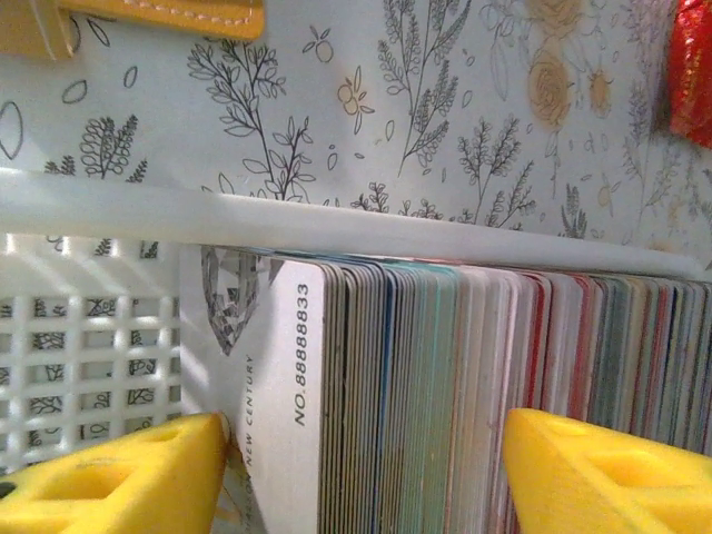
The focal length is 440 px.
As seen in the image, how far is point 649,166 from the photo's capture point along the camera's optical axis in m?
0.23

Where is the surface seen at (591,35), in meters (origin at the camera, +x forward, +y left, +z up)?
(0.190, -0.102, 0.102)

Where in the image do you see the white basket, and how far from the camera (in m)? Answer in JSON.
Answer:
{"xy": [88, 335], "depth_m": 0.098}

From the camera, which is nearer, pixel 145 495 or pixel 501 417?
pixel 145 495

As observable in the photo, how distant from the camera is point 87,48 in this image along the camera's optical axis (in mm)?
94

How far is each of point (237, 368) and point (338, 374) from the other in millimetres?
27

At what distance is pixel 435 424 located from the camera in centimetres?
8.4

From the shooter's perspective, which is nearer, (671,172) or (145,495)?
(145,495)

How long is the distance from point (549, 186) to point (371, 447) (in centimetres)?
15.2

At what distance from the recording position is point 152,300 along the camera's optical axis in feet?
0.34

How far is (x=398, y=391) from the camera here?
3.09 inches

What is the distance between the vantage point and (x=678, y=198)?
25.3cm

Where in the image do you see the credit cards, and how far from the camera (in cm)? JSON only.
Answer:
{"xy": [467, 389], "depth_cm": 8.8}

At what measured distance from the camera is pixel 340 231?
8.8cm

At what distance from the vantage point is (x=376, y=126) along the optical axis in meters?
0.14

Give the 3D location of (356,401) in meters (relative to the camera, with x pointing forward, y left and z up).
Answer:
(0.073, 0.000, -0.023)

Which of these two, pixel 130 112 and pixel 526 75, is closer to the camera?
pixel 130 112

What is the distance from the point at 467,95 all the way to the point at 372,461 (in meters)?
0.13

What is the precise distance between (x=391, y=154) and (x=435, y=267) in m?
0.07
